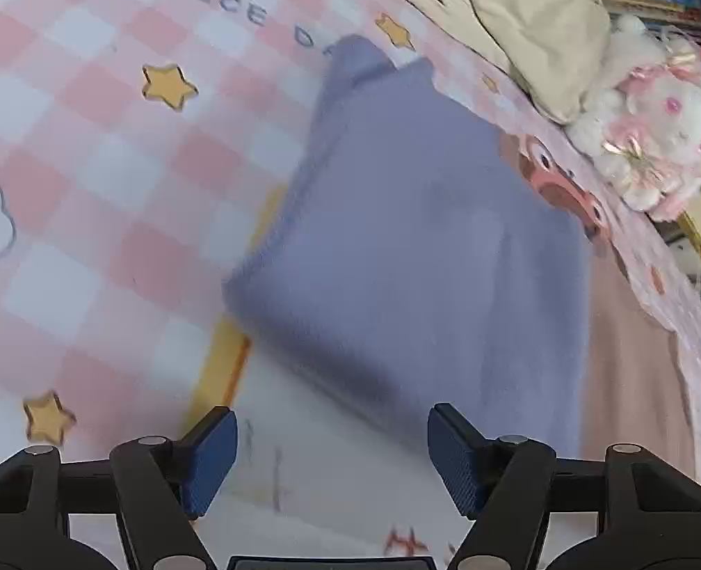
Work out how far the surface at (610,218) is from the camera's viewpoint. Give it in m. Leave out the unit.

0.470

Assess if the surface at (151,14) is at a larger distance from the camera than the surface at (630,129). Yes or no?

No

Determine whether the surface at (340,9) is positioned farther from the camera than the surface at (118,14). Yes or no?

Yes

The surface at (512,565) is how far from the camera (m)? Leave out the unit.

0.060

